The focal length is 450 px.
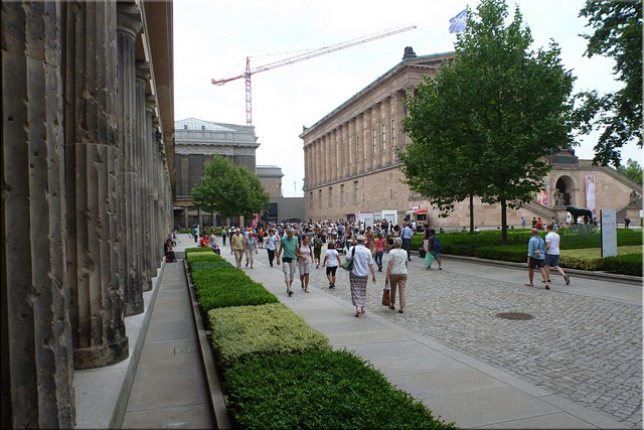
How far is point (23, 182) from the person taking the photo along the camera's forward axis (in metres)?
2.85

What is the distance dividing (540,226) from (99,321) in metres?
33.7

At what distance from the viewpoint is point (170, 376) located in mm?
6160

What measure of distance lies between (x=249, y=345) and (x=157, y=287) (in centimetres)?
889

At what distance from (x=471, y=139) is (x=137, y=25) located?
17.9m

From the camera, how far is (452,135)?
2295 centimetres

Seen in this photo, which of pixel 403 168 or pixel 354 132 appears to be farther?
pixel 354 132

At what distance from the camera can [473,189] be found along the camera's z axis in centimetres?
2272

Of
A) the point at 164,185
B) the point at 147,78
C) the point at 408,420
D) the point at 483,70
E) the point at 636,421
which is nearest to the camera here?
the point at 408,420

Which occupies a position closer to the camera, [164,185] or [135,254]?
[135,254]

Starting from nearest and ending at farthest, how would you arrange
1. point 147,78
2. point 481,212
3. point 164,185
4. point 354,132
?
1. point 147,78
2. point 164,185
3. point 481,212
4. point 354,132

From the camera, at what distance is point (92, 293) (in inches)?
210

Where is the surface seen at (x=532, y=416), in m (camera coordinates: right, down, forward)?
(2.17, 2.07, 4.60)

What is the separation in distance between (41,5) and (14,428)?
9.01 ft

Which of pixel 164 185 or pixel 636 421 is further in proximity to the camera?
pixel 164 185

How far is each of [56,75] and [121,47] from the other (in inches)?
224

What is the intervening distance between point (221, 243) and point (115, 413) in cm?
4491

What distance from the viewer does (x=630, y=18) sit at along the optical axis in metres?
18.9

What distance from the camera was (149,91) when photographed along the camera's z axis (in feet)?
45.1

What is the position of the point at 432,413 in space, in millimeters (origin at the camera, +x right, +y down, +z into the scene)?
(1149, 2068, 4664)

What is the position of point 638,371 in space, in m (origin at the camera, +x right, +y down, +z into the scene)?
(4.23, 2.09, 5.98)

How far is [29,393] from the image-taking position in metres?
2.86

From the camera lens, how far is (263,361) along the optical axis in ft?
17.2
